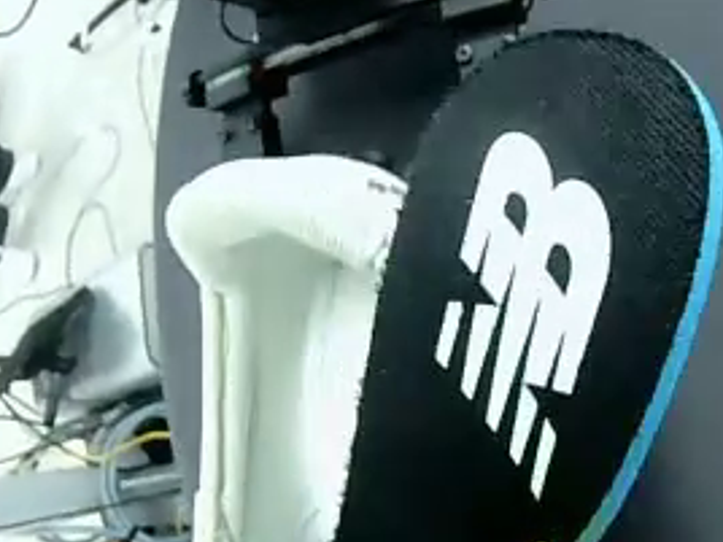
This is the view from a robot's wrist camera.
Judge whether the spot at pixel (244, 475) lies more than 20 cm away from the camera. Answer: no
Estimate the extra distance from the camera to the spot at pixel (122, 459) compared with the spot at pixel (263, 330). (in cm) Answer in a sentence. Answer: Taking the spot at pixel (263, 330) as the reference, the spot at pixel (122, 459) is farther away by 80.0 cm.
Find the depth of the spot at pixel (716, 39). (in cm) Answer in a sentence. Answer: The spot at pixel (716, 39) is at a depth of 18.3 cm.
Measure the spot at pixel (271, 246) to the spot at pixel (716, 39), straight line. (in cm) Reply in plain English. Answer: Straight-line distance, the spot at pixel (271, 246) to the spot at pixel (716, 39): 18.4 cm.
How far does the spot at pixel (459, 386) lie from the point of view of this shot? (in cm) Answer in a sentence. Answer: Judging by eye, the spot at pixel (459, 386) is 12.0 cm from the camera.
Estimate how far from the lens the spot at pixel (306, 82) is. (in cm) Answer in a sentence. Answer: The distance between the camera and the spot at pixel (306, 82) comes out to 27.0 cm.
